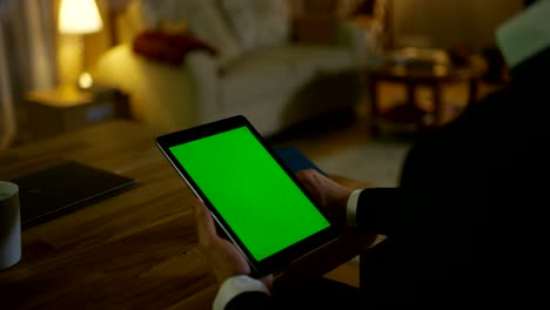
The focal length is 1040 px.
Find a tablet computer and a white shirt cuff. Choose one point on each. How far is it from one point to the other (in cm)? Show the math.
Tablet computer: at (248, 193), depth ≈ 148.3 cm
White shirt cuff: at (353, 208), depth ≈ 153.8 cm
Offset across the image ≈ 15.5 cm
Depth offset = 153.8 - 148.3 = 5.5 cm
Straight-line distance = √(offset across the image² + depth offset²) = √(15.5² + 5.5²) = 16.4 cm
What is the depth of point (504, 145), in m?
1.232
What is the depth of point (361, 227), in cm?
153.7
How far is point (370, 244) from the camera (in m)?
1.561
